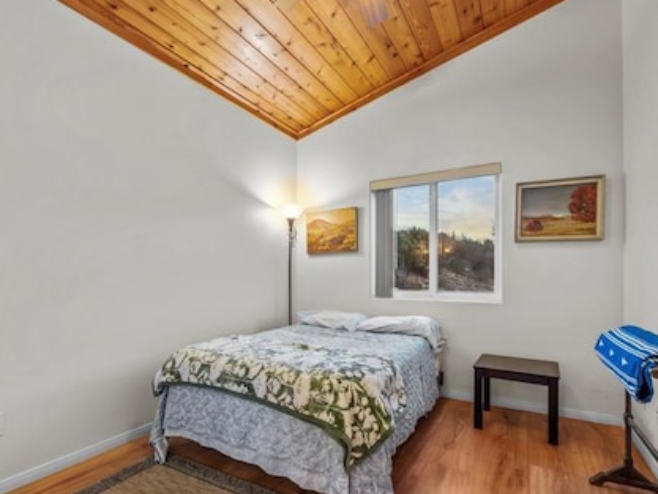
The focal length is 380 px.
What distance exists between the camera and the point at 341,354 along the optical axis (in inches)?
88.4

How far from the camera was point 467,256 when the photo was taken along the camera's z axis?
3403mm

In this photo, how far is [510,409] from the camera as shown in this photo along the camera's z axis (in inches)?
119

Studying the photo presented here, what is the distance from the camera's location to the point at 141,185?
8.50ft

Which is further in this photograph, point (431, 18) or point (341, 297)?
point (341, 297)

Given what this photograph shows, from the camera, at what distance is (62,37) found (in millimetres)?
2232

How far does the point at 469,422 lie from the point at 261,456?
1637mm

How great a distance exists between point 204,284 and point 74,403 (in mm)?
1188

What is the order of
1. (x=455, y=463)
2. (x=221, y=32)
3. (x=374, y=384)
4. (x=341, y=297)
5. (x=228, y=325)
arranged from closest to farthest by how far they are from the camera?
(x=374, y=384)
(x=455, y=463)
(x=221, y=32)
(x=228, y=325)
(x=341, y=297)

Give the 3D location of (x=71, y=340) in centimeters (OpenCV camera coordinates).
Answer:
(-151, 55, 214)

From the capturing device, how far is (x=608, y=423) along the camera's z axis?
2720 mm

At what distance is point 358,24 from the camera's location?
9.54 feet

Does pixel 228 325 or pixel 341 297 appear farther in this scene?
pixel 341 297

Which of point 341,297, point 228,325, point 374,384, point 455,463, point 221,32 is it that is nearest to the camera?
point 374,384

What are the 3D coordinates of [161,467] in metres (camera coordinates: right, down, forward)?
(-0.97, 1.28, 2.08)

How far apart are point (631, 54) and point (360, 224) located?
229 centimetres

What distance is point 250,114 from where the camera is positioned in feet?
11.9

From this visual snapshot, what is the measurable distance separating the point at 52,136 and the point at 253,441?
2041 mm

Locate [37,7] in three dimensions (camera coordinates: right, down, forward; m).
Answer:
(-1.61, -1.31, 2.12)

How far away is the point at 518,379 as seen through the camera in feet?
8.32

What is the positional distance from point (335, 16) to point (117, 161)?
1.81 metres

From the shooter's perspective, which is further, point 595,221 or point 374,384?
point 595,221

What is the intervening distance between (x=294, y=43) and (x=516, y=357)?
9.78ft
